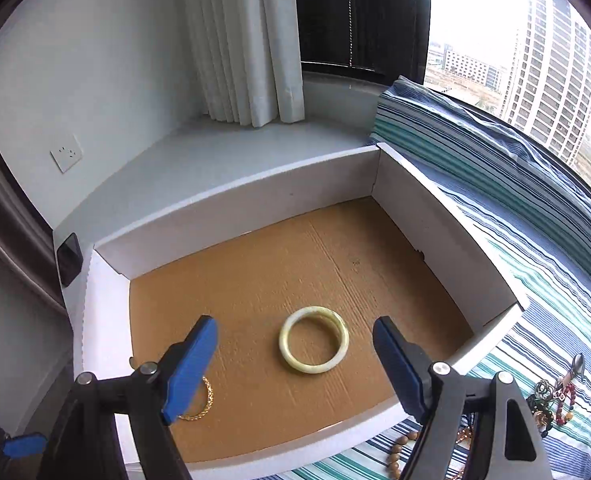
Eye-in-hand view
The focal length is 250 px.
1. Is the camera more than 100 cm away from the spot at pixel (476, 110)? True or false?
false
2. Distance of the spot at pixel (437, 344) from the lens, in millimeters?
Roughly 243 mm from the viewpoint.
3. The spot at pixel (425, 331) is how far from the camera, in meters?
The camera is 0.256 m from the spot at pixel (425, 331).
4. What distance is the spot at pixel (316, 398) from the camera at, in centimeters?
About 22.2 cm.
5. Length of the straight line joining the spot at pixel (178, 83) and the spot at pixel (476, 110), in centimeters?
Just about 85.3 cm.
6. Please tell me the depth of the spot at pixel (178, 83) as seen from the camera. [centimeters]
Its depth is about 60.2 cm.
